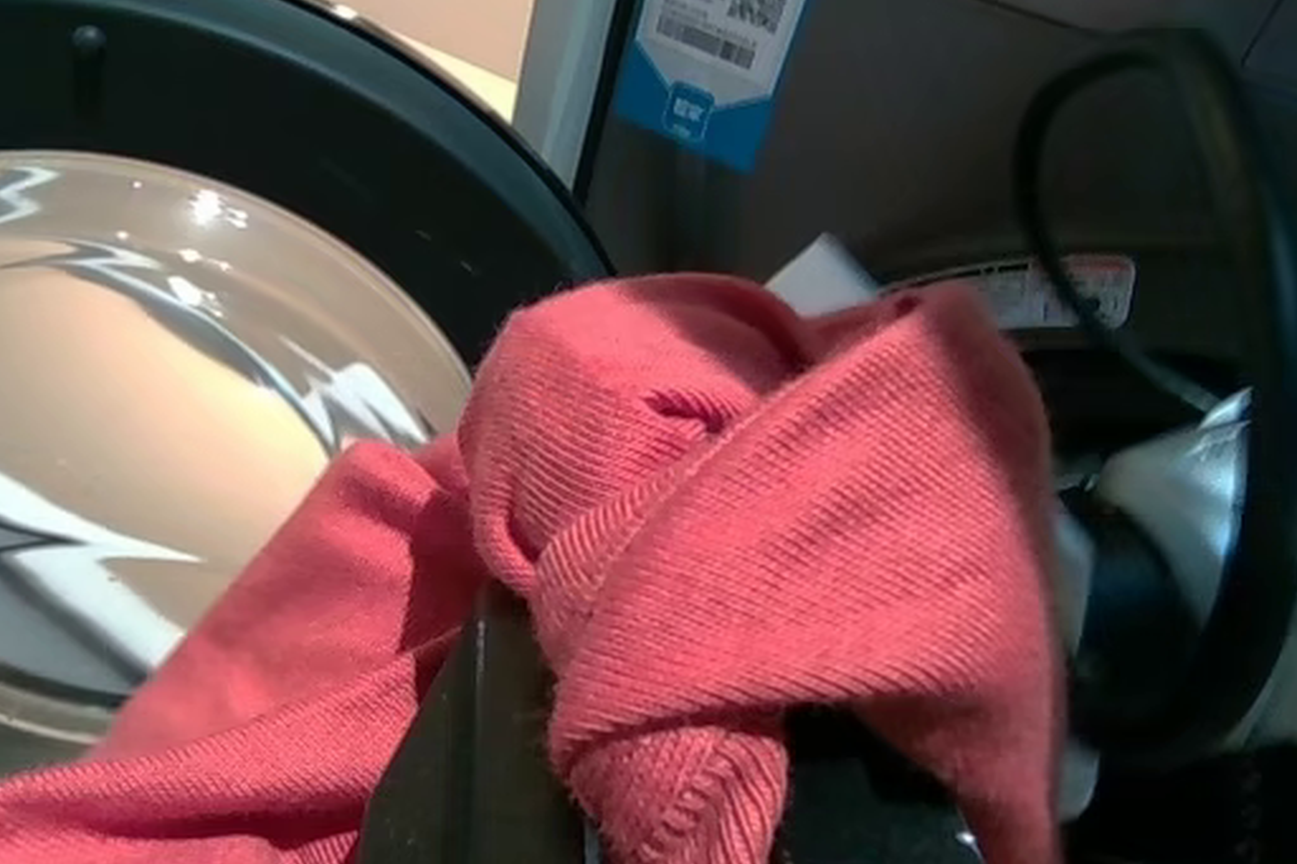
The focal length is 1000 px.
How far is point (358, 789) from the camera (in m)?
0.108
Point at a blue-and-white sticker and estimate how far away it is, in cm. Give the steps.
Position in the image: (723, 24)
Edges: (637, 17), (785, 63)
Span in pixels = sqrt((785 - 637)^2 + (63 - 17)^2) = 155 px
Actual span ≈ 5.7 cm
Depth = focal length * actual span / span in pixels = 1000 * 5.7 / 155 = 36.8 cm
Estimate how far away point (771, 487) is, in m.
0.081
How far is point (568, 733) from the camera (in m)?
0.077
